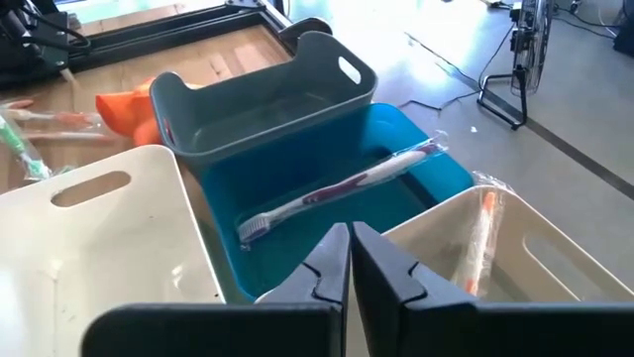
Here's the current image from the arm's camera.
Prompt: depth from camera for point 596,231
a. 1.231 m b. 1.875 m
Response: a.

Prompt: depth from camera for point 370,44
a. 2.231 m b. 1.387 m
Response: a.

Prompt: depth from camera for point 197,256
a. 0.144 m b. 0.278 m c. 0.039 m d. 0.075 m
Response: b.

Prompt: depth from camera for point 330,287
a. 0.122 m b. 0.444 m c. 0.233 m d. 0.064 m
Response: d.

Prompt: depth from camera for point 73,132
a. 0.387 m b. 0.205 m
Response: a.

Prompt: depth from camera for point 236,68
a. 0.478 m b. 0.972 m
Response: a.

